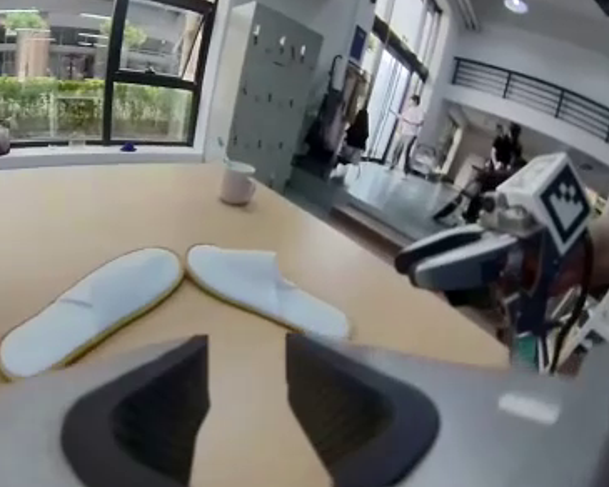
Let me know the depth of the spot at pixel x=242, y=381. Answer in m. About 0.25m
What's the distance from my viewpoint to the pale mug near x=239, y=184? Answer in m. About 0.57m
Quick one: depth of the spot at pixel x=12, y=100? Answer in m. About 0.94m
